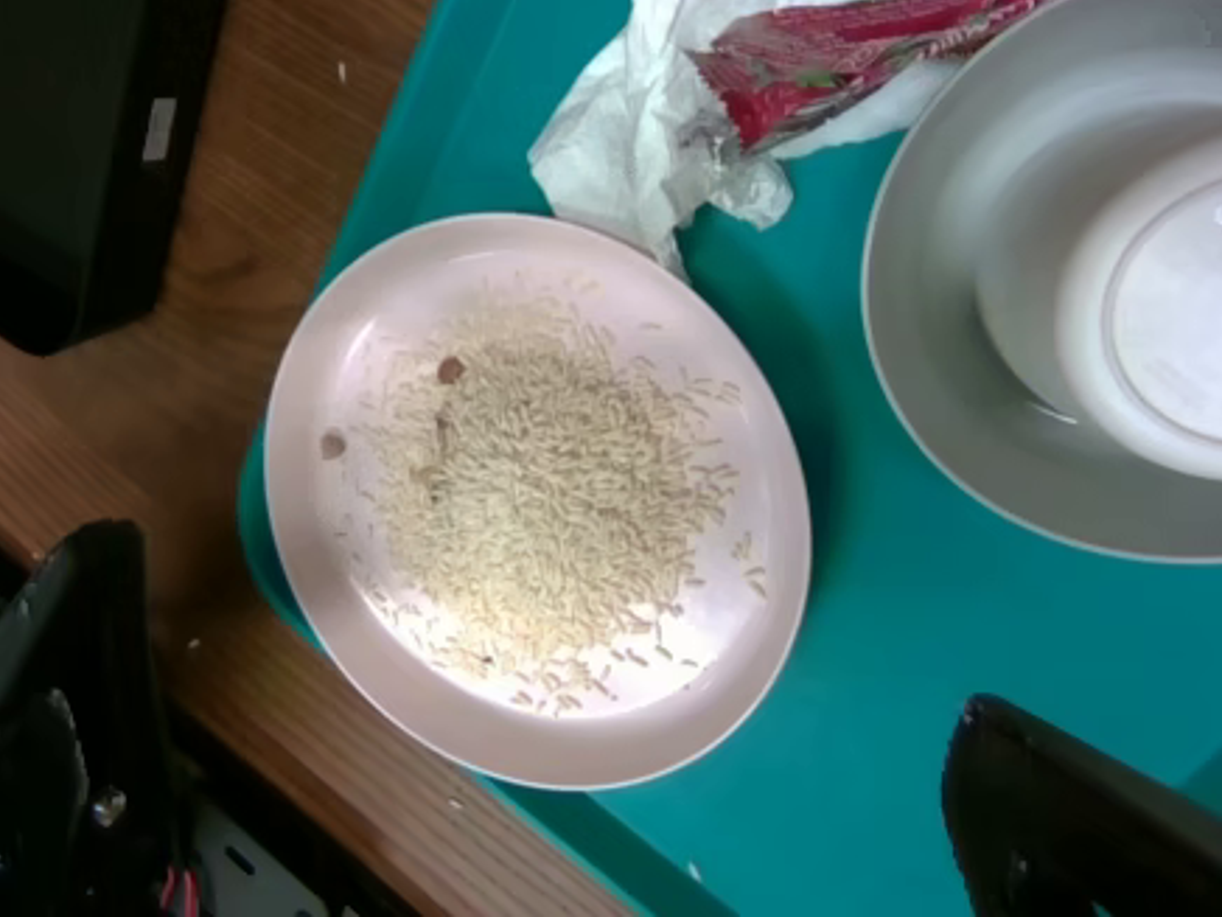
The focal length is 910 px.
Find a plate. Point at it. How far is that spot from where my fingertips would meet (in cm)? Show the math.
Where the fingertips would meet: pixel (505, 742), depth ≈ 9.5 cm
Plate: pixel (469, 262), depth ≈ 28.7 cm
Ahead = object depth − fingertip depth = 28.7 − 9.5 = 19.2 cm
Right of the fingertips ≈ -1.2 cm
Down from the fingertips ≈ -8.1 cm
Distance = √(ahead² + right² + down²) = √(19.2² + (-1.2)² + (-8.1)²) = 20.9 cm
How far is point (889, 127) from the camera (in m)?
0.233
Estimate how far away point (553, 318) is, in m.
0.281
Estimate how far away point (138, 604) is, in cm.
16.5
